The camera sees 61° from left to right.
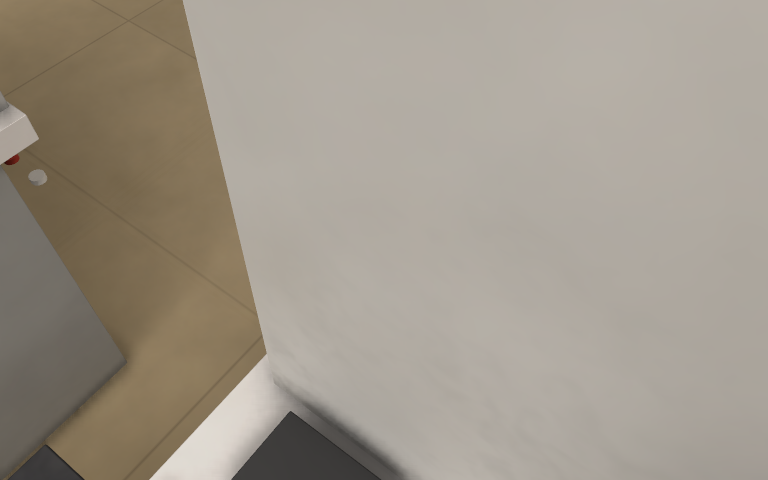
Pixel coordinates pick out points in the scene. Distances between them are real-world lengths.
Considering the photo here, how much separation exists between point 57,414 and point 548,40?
1.486 meters

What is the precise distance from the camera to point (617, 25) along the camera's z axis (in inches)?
7.64

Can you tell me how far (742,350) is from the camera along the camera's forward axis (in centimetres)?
25.1

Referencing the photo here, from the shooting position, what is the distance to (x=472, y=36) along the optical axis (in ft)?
0.754

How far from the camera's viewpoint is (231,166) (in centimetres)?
41.5

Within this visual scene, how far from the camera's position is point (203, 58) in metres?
0.349

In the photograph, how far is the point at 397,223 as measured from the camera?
34.0cm

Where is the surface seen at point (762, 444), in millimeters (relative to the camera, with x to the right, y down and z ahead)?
(162, 88, 280)

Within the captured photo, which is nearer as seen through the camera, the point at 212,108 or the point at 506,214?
the point at 506,214

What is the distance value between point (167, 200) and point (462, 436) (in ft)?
4.992

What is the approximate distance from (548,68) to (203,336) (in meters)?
1.479

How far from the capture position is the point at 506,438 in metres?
0.434

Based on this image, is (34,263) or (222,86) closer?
(222,86)

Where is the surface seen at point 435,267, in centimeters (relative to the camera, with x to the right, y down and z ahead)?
(2.7, 1.5, 34.6)

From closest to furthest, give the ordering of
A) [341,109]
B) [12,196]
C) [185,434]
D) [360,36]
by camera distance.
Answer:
1. [360,36]
2. [341,109]
3. [12,196]
4. [185,434]

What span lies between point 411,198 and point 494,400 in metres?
0.160

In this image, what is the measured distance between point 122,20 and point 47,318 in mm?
1425

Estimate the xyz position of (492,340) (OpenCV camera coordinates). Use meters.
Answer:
(0.060, 0.056, 0.361)

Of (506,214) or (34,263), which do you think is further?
(34,263)

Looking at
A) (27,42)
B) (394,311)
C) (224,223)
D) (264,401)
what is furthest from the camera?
(27,42)

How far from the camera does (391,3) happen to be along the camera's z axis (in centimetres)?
24.2

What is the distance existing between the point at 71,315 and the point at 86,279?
40.7 cm

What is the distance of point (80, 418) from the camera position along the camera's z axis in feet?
4.766
